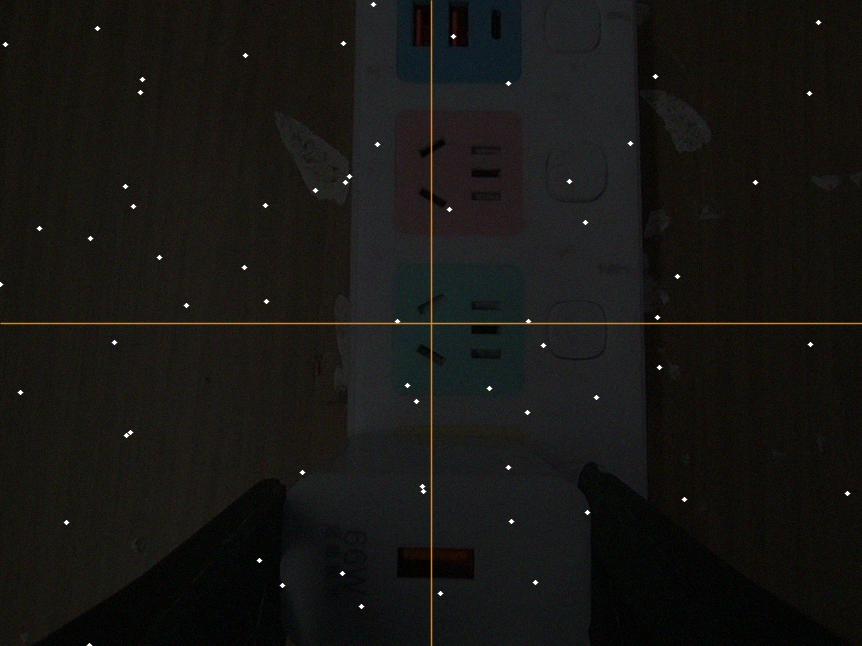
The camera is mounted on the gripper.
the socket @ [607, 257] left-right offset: Right 0.045 m
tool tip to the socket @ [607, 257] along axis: 0.061 m
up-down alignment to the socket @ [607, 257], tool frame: Up 0.026 m
